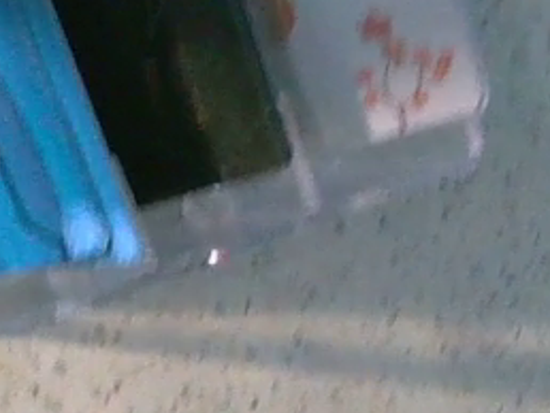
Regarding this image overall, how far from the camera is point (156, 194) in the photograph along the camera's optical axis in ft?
0.56

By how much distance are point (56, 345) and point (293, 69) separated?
0.305 feet

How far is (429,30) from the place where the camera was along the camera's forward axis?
0.16 metres

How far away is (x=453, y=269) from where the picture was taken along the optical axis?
23.6 cm

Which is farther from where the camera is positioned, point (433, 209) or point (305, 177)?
point (433, 209)

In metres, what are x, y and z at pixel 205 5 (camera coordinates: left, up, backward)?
(0.013, 0.036, -0.154)

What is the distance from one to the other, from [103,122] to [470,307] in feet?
0.40

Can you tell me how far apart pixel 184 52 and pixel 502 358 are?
5.50 inches

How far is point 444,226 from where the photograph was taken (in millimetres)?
234

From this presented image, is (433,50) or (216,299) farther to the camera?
(216,299)

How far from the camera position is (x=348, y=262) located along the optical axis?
0.23 metres

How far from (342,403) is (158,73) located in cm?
11.2

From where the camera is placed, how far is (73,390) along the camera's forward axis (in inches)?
8.08

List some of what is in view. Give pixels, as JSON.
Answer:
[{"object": "credit cards", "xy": [82, 50]}]

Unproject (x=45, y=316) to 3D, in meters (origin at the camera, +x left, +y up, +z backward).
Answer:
(0.057, -0.027, -0.202)

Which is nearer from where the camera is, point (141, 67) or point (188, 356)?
point (141, 67)

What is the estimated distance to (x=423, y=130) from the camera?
174 millimetres

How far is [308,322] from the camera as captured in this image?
0.22 metres
